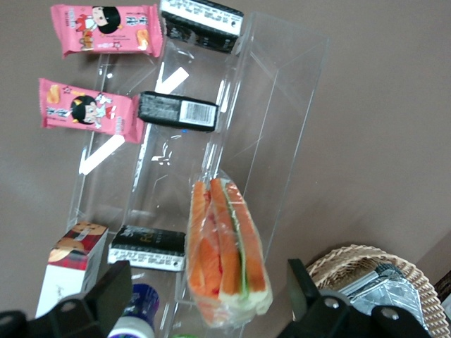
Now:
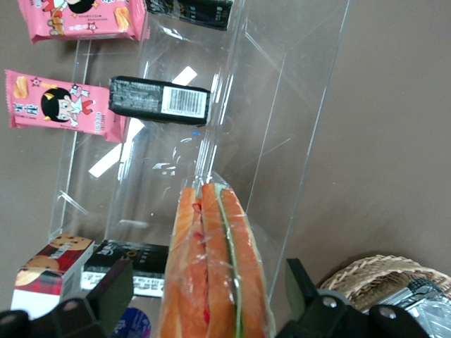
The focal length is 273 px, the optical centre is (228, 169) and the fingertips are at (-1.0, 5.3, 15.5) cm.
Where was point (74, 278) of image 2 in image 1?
[94, 258]
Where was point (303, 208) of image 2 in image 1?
[289, 203]
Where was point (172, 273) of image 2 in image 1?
[193, 242]
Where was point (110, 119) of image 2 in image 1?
[129, 123]
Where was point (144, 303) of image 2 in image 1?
[154, 280]
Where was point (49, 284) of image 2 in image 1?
[77, 261]
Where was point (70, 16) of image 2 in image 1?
[99, 36]
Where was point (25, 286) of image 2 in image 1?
[56, 262]
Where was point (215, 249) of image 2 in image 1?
[224, 225]
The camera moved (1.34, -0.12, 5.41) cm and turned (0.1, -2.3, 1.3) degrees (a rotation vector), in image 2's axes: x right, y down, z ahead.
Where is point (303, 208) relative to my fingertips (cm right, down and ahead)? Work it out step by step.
Match in image 1: (289, 203)
Lens distortion: small
Corrected for the turn = (289, 203) rotated by (-0.1, 2.3, -1.3) degrees = (301, 202)
Shift in y = 202 − 208 = -6 px, too small to triangulate
Depth by eye ≈ 37.6 cm
Right of the camera = (x − centre x) × depth ÷ focal length = (303 − 228) × 37.6 ÷ 273 = 10.3 cm
Down from the camera = (y − centre y) × depth ÷ focal length = (208 − 169) × 37.6 ÷ 273 = 5.4 cm
From the fingertips = (right, down, depth) − fingertips = (10.3, 5.4, 37.6) − (-1.0, 5.3, 15.5) = (11.3, 0.1, 22.1) cm
Between the fingers? no
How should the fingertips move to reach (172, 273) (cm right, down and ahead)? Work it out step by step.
Match in image 1: (193, 242)
Lens distortion: small
Corrected for the turn = (193, 242) rotated by (-0.1, 2.3, -1.3) degrees = (206, 243)
Shift in x = 206 − 172 = 34 px
Pixels from centre = 206 − 228 = -22 px
Depth = (focal length × move right − pixels from centre × move ahead) ÷ shift = (273 × 1.34 − (-22) × 5.41) ÷ 34 = (365.82 − (-119.02)) ÷ 34 = 484.84 ÷ 34 = 14.3 cm
Right of the camera = (x − centre x) × depth ÷ focal length = (172 − 228) × 14.3 ÷ 273 = -2.9 cm
Down from the camera = (y − centre y) × depth ÷ focal length = (273 − 169) × 14.3 ÷ 273 = 5.4 cm
From the fingertips = (right, down, depth) − fingertips = (-2.9, 5.4, 14.3) − (-1.0, 5.3, 15.5) = (-1.9, 0.1, -1.2) cm
Between the fingers? yes
